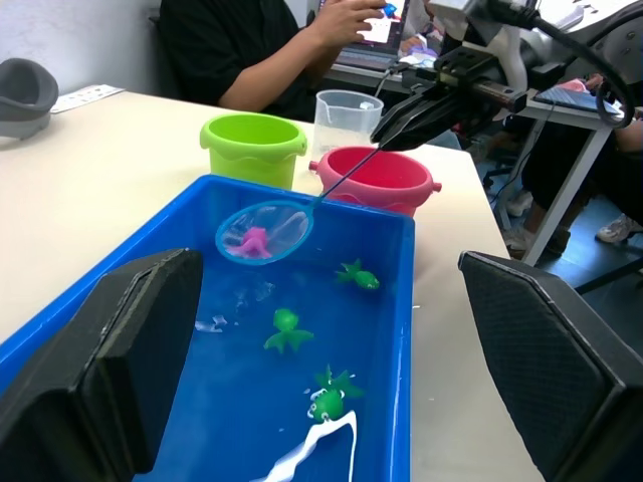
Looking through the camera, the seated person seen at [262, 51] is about 0.994 metres away.
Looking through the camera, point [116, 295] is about 0.067 metres away.
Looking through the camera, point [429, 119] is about 0.301 metres away.
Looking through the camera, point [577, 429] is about 0.061 metres away.
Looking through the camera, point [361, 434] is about 0.238 metres away.
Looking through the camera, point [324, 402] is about 0.248 metres away.
